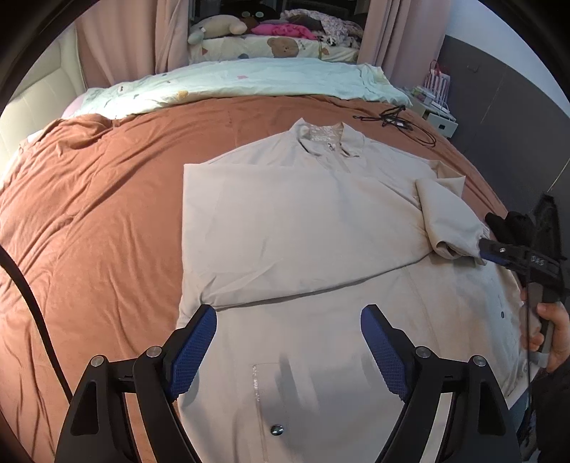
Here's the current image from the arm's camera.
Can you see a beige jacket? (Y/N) Y
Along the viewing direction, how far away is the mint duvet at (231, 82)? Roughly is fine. 602 millimeters
